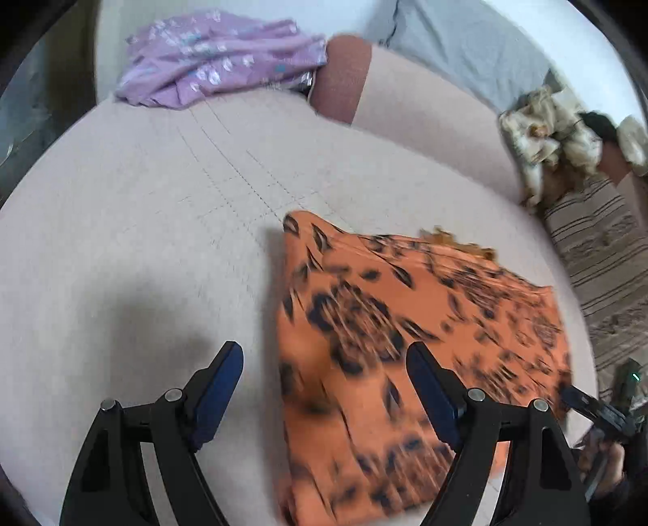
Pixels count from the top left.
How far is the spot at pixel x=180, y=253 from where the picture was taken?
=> 18.8 cm.
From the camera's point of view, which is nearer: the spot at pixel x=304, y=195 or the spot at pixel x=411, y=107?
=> The spot at pixel x=304, y=195.
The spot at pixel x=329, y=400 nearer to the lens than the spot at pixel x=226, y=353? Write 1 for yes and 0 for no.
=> 0
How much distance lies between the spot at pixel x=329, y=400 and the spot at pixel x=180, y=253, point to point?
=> 16.7 cm.
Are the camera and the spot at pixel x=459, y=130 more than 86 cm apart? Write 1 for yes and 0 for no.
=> 0
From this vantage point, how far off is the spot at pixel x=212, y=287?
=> 18.2 cm.
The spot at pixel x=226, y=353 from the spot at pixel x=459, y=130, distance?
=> 66.8 cm.
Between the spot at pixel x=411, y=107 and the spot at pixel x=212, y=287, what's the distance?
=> 55.3 cm.
